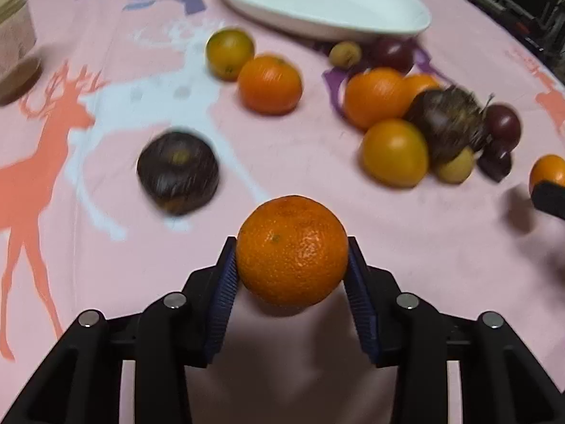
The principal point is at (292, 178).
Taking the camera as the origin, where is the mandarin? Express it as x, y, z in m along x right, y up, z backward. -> [0.001, -0.026, -0.099]
